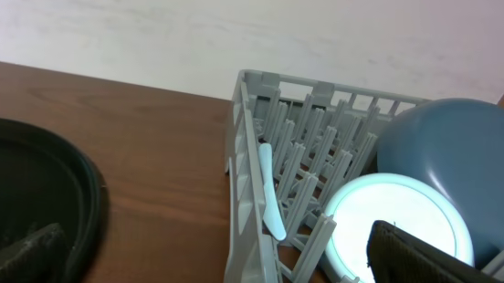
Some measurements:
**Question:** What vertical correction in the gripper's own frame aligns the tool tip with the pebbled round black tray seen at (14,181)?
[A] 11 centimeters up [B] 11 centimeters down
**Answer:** B

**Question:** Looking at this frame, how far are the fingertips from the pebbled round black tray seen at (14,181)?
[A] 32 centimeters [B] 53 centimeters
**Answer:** A

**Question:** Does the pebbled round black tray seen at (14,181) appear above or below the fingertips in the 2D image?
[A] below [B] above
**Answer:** B

